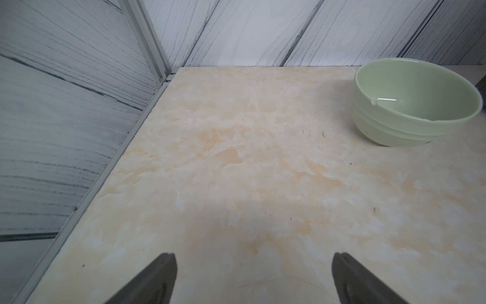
How far are the tips of the gripper jaws from the pale green bowl at (414, 101)? [m] Reply in plain English.
The pale green bowl at (414, 101) is 0.271 m away.

